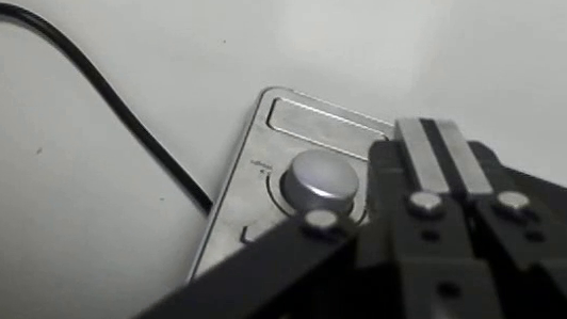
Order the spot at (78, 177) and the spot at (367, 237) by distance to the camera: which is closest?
spot at (367, 237)
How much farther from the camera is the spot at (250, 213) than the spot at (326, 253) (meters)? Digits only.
0.182
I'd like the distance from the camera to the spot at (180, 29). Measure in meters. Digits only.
0.381
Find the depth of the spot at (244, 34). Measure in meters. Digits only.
0.377
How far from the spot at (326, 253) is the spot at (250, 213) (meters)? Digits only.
0.183
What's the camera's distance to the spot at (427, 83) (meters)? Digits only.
0.377
